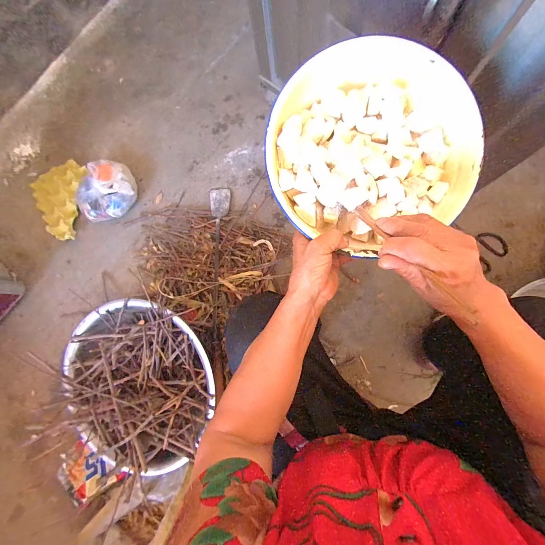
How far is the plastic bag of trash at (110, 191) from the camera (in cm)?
83.9
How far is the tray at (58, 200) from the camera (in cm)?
88.5
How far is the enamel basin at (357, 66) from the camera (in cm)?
33.5
